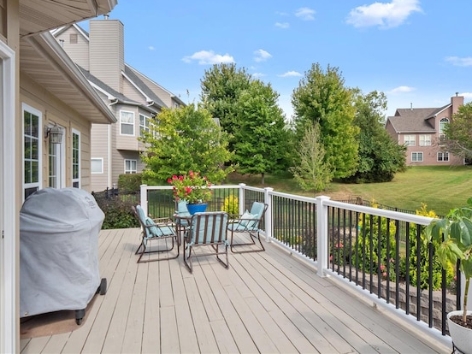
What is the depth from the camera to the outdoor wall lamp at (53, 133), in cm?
530.9
